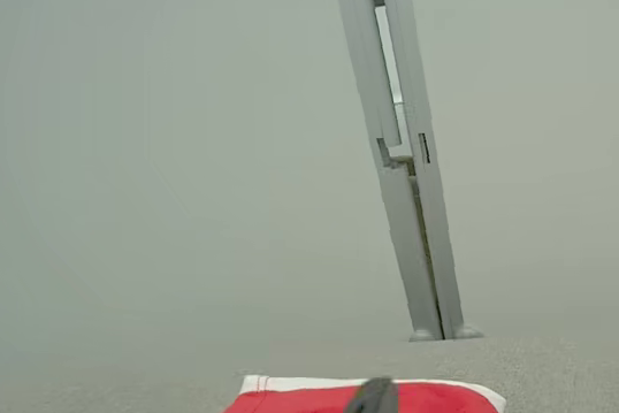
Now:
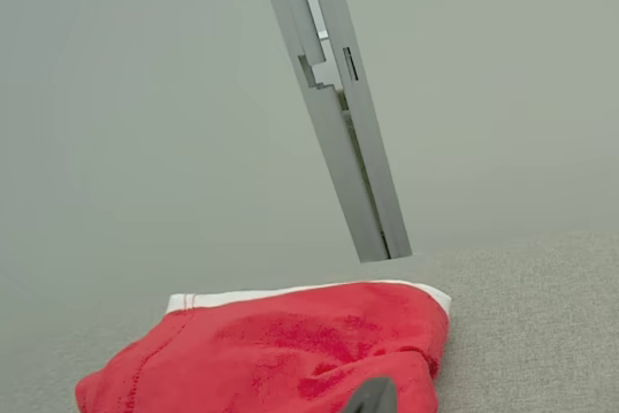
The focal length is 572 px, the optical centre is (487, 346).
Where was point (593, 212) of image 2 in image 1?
out of view
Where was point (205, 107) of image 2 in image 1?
[284, 176]
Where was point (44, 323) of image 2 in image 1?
[116, 376]
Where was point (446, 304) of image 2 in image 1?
[501, 406]
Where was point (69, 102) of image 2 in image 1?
[161, 163]
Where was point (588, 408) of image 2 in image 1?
out of view
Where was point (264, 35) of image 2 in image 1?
[345, 116]
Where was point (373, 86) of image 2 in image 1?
[441, 169]
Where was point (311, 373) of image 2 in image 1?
out of view
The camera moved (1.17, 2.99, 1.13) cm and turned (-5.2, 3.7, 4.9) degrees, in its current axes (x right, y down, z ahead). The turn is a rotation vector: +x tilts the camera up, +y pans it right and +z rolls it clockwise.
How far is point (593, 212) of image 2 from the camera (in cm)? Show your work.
Match in image 1: out of view, so can't triangulate
Depth by eye ≈ 74.4 cm
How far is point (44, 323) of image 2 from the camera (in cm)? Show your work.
Match in image 1: (116, 376)
Lens distortion: too large to triangulate
Depth by eye ≈ 47.5 cm
